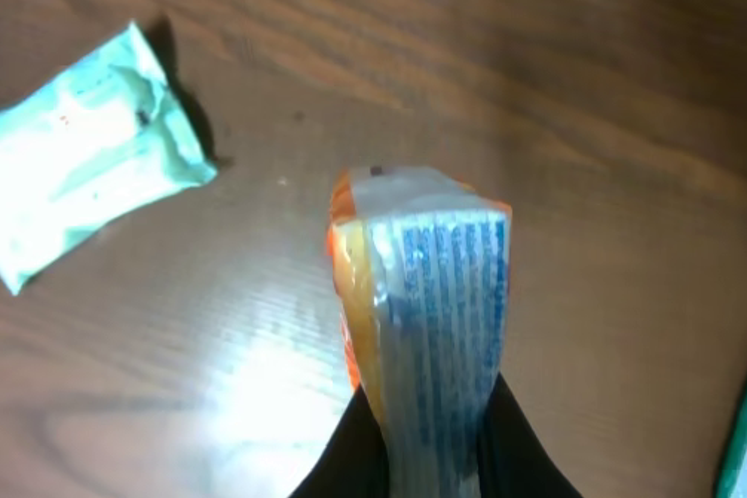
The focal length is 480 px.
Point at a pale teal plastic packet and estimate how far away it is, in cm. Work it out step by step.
Position in the image: (86, 153)
Endpoints: (28, 97), (103, 225)
Size in pixels = √((103 - 28)² + (225 - 97)²) = 148 px
True size ≈ 6.9 cm
Distance from the camera = focal length × true size / size in pixels = 480 × 6.9 / 148 = 22.4 cm
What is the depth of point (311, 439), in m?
0.26
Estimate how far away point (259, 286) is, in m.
0.26
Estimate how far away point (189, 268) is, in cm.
25.5
